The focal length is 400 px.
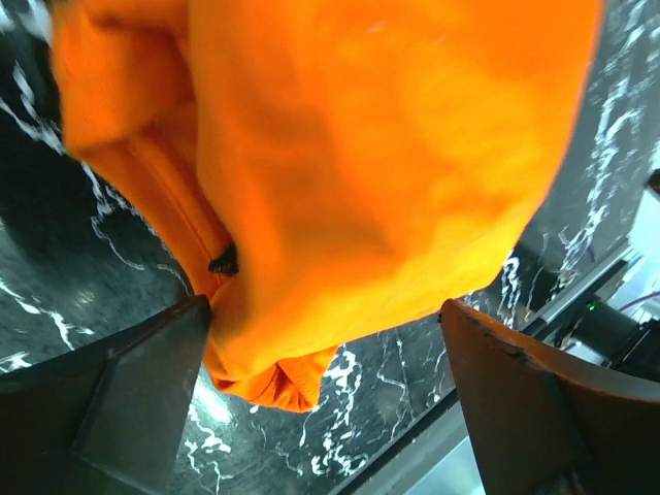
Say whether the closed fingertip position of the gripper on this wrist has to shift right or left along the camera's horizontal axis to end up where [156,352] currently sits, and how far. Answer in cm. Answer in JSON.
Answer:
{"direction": "left", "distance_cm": 4.2}

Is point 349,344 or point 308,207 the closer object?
point 308,207

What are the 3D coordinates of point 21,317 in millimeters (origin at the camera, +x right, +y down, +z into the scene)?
(-113, 24, 145)

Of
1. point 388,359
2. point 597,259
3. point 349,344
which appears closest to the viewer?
point 349,344

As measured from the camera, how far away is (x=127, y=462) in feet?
0.287

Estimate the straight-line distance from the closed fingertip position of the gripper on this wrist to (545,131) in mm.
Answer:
112

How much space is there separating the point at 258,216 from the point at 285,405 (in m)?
0.136

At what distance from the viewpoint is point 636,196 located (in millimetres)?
464

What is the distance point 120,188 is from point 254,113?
0.060 metres

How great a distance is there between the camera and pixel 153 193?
147 mm

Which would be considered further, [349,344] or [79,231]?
[349,344]

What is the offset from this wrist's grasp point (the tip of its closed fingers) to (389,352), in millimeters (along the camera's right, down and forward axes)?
(47, 59, 164)

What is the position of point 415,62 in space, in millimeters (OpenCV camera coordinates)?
(27, -60, 128)

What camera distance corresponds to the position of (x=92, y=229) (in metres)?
0.144

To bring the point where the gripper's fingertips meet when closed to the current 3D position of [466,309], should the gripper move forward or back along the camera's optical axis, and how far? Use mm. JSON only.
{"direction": "back", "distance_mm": 20}

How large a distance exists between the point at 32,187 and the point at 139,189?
1.24 inches

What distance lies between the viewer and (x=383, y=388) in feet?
1.109

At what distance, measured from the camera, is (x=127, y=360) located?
87mm

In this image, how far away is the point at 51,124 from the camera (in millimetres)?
122

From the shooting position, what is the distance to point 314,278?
0.137 metres

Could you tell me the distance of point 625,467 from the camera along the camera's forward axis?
0.061 meters

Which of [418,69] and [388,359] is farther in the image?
[388,359]

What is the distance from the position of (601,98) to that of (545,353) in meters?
0.298

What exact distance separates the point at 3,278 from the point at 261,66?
11.4 cm

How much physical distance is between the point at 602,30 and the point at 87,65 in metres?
0.304

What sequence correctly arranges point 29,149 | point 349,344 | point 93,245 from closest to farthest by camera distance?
1. point 29,149
2. point 93,245
3. point 349,344

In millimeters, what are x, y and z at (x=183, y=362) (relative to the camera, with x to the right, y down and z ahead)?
(-45, 33, 120)
